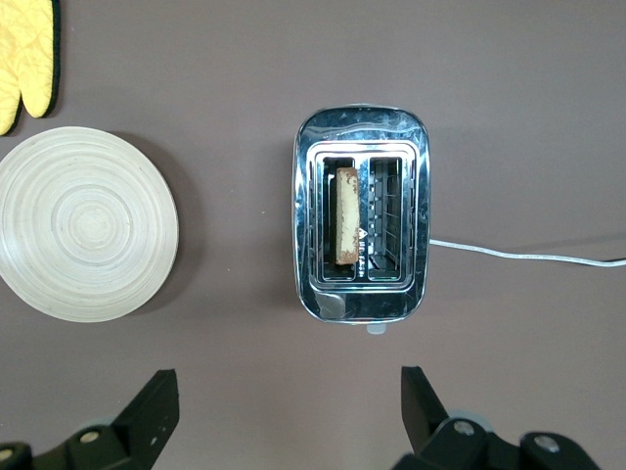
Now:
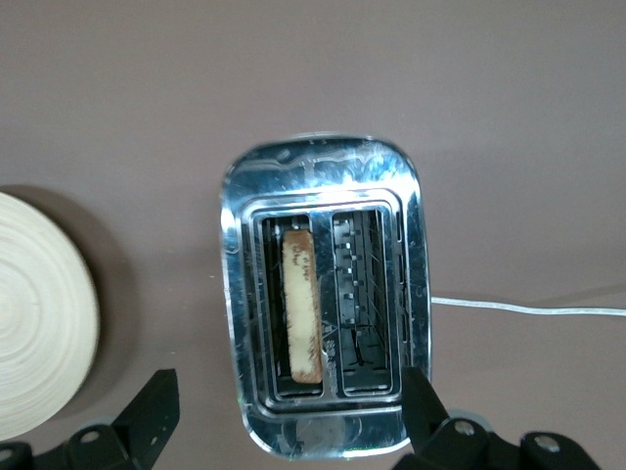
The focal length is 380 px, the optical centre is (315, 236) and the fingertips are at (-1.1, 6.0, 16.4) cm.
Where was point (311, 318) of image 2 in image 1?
[356, 216]
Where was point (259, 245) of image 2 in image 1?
[320, 175]
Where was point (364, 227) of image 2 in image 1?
[383, 178]
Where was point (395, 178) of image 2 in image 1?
[413, 137]
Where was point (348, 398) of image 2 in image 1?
[371, 281]
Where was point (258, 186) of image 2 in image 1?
[323, 135]
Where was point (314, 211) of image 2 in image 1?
[358, 156]
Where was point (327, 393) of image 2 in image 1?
[357, 277]
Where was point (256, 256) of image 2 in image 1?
[317, 182]
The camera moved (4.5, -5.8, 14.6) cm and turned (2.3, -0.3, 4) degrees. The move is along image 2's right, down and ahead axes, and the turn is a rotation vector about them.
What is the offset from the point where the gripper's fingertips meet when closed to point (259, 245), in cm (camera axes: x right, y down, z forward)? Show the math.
Same point in image 1: (320, 175)
Lens distortion: small
Corrected for the turn = (320, 175) rotated by (-2.3, 0.3, -4) degrees = (318, 190)
Parallax in x = 318 - 259 = 59 px
Pixels from centre = 318 - 315 = 3 px
Depth = (focal length * move right - pixels from centre * move ahead) / parallax = (380 * 4.5 - 3 * 14.6) / 59 = (1710 - 43.8) / 59 = 1666.2 / 59 = 28.2 cm
Right of the camera = (x - centre x) * depth / focal length = (259 - 315) * 28.2 / 380 = -4.2 cm
Down from the camera = (y - centre y) * depth / focal length = (245 - 236) * 28.2 / 380 = 0.7 cm
From the fingertips = (right, down, depth) - fingertips = (-4.2, 0.7, 28.2) - (-1.1, 6.0, 16.4) = (-3.1, -5.3, 11.8) cm
Would closing now pinch that exact spot? no
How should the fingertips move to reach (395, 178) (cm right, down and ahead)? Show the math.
Same point in image 1: (413, 137)
Lens distortion: small
Corrected for the turn = (413, 137) rotated by (-2.3, 0.3, -4) degrees = (408, 146)
Parallax in y = 146 - 178 = -32 px
Pixels from centre = 146 - 236 = -90 px
Depth = (focal length * move down - pixels from centre * move ahead) / parallax = (380 * (-5.8) - (-90) * 14.6) / (-32) = (-2204 - (-1314)) / (-32) = -890 / (-32) = 27.8 cm
Right of the camera = (x - centre x) * depth / focal length = (395 - 315) * 27.8 / 380 = 5.9 cm
Down from the camera = (y - centre y) * depth / focal length = (178 - 236) * 27.8 / 380 = -4.2 cm
From the fingertips = (right, down, depth) - fingertips = (5.9, -4.2, 27.8) - (-1.1, 6.0, 16.4) = (7.0, -10.2, 11.4) cm
Would closing now pinch that exact spot? no
